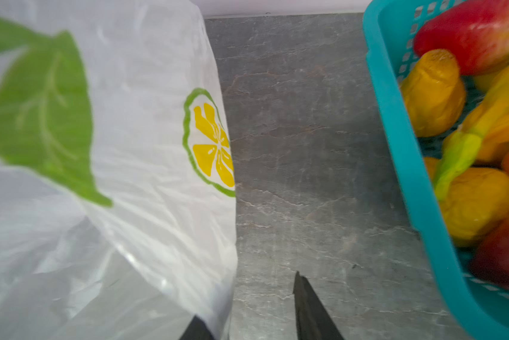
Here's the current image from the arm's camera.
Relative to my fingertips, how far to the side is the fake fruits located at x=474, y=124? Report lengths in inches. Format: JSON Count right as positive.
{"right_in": 5.8}
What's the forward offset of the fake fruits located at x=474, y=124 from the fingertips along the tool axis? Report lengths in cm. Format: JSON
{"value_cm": 7.4}
